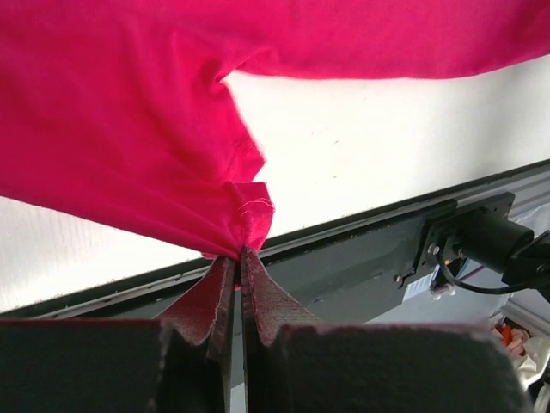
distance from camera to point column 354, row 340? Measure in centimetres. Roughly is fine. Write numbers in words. Three centimetres
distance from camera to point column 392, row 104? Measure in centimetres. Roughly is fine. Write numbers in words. Thirty-one centimetres
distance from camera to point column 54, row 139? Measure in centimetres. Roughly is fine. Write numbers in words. Seventeen centimetres
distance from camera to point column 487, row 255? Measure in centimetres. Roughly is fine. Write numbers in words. Forty-four centimetres
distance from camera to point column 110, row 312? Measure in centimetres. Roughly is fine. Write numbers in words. Twenty-three centimetres
